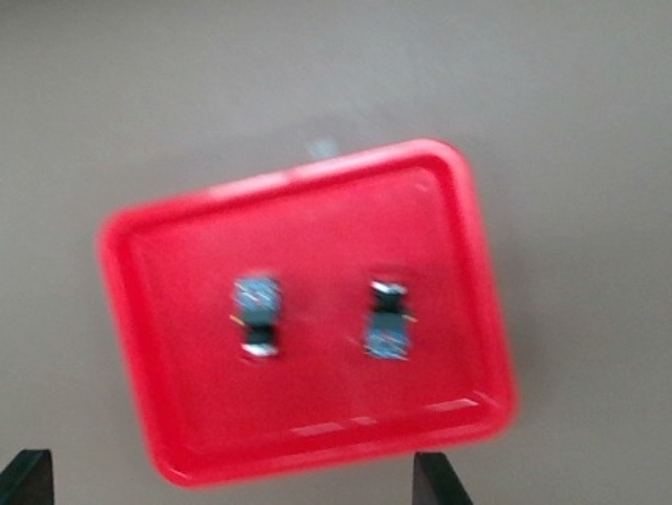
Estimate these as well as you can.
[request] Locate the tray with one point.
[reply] (173,370)
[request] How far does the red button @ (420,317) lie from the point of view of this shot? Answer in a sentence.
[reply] I can't spot any red button.
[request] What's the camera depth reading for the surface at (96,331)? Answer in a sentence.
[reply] The surface at (96,331) is at a depth of 582 mm.
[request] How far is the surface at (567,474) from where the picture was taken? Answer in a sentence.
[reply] From where the picture was taken, the surface at (567,474) is about 594 mm away.
